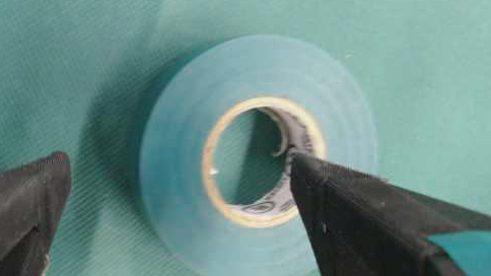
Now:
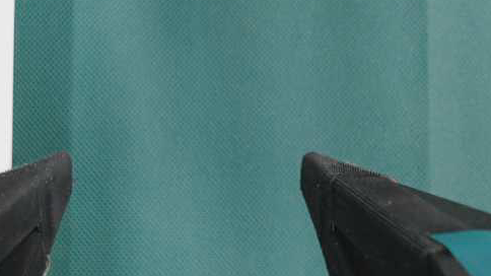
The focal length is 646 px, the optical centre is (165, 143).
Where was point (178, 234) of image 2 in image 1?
out of view
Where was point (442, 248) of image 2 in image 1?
on the gripper
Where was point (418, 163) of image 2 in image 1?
[75, 257]
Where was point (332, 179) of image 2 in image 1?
on the gripper
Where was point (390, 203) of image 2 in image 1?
on the gripper
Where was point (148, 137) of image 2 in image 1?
out of view
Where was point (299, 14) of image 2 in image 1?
out of view
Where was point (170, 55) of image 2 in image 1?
out of view
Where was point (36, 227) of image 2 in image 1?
on the gripper
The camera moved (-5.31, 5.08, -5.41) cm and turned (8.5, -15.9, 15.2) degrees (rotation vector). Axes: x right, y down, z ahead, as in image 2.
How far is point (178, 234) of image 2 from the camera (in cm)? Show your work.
In image 1: out of view, so can't triangulate
Depth by eye ≈ 22.7 cm
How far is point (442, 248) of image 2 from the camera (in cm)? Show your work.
In image 1: it moves with the camera, so can't triangulate
Depth by eye ≈ 9.6 cm
